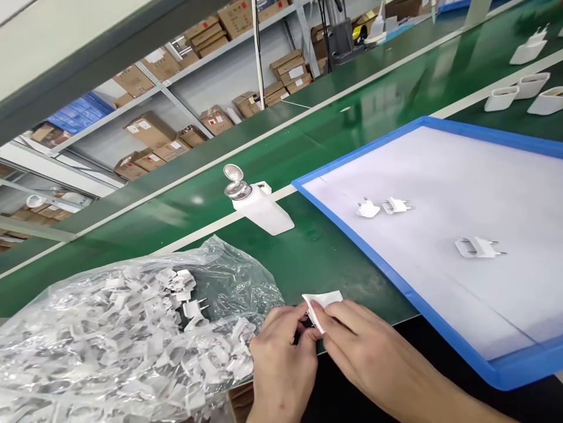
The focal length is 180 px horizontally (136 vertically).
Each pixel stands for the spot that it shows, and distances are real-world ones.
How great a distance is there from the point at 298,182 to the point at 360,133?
5.032ft

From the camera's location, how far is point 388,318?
24.4 cm

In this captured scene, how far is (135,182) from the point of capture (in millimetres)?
1197

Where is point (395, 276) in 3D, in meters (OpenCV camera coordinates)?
(0.145, 0.110, 0.238)

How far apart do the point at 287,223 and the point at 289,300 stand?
0.175m

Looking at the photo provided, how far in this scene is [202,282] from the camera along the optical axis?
0.387 metres

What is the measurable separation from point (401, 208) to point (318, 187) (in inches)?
6.80

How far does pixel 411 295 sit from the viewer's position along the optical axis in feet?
0.726

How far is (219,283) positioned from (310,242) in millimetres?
213

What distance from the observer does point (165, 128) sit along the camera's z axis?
269.2 centimetres

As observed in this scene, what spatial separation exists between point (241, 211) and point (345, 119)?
158.9 centimetres

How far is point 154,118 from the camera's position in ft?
8.474

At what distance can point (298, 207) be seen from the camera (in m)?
0.419

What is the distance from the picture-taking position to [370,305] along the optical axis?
0.258m

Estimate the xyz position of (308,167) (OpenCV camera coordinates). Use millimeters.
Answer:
(84, -180, 572)

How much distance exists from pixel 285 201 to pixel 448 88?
3.765 ft

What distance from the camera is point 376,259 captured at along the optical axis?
258mm

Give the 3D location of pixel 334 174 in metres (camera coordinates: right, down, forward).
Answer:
(0.121, -0.113, 0.421)
